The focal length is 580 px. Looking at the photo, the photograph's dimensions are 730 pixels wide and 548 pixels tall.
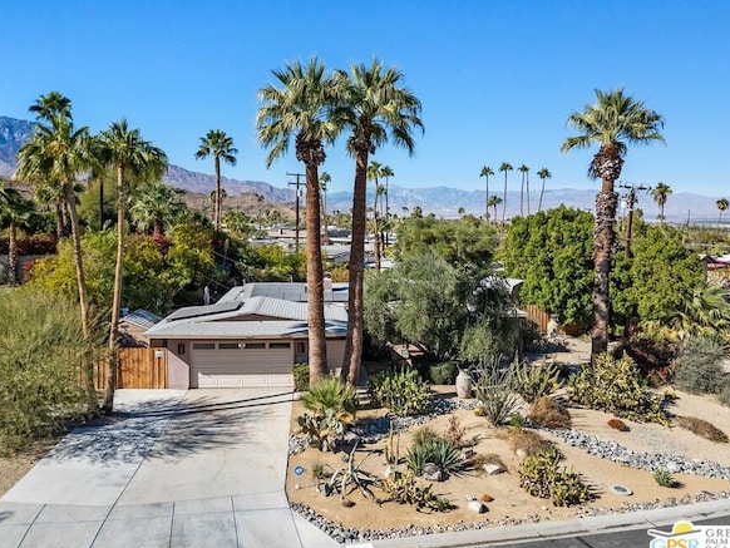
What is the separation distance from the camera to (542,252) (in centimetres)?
2962

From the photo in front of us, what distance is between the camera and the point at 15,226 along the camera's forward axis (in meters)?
41.8

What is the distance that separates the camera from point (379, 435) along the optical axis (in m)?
16.8

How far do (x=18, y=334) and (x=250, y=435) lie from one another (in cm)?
675

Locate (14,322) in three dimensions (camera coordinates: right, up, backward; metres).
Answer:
(-9.39, -1.31, -15.81)

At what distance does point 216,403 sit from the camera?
65.8 ft

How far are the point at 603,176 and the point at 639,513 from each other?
13.3 m

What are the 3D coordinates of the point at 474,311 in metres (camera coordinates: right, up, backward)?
(4.05, -1.39, -21.42)

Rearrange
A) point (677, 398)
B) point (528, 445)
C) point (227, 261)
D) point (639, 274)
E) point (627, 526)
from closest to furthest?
point (627, 526) → point (528, 445) → point (677, 398) → point (639, 274) → point (227, 261)

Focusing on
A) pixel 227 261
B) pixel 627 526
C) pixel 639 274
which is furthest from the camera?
pixel 227 261

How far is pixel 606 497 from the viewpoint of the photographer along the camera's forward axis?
13363 mm

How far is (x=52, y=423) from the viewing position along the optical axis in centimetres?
1644

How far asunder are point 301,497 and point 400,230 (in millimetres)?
37316

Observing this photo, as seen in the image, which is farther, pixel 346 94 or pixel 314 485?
pixel 346 94

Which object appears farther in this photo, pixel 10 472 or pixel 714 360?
pixel 714 360

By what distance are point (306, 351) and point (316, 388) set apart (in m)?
5.63

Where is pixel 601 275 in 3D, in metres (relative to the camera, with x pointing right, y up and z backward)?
(9.05, -0.05, -22.14)

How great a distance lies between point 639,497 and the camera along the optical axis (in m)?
13.4

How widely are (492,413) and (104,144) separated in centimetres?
1388

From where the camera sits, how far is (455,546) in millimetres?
11383

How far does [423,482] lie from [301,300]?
16.1 metres

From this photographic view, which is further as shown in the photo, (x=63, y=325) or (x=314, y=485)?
(x=63, y=325)

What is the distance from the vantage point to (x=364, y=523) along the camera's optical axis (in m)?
12.0
